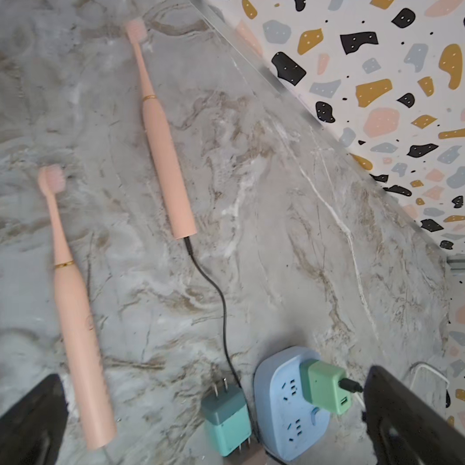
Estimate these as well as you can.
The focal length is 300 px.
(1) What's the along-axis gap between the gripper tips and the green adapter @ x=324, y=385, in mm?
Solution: 145mm
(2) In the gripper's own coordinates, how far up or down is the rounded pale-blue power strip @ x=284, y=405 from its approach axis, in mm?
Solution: Down: 232mm
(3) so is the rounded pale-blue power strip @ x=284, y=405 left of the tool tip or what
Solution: No
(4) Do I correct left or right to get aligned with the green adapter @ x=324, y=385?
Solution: Right
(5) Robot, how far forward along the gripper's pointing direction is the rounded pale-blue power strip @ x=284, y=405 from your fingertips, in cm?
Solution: 14.2cm
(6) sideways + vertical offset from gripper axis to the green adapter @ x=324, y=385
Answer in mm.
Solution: Right: 123mm; down: 205mm
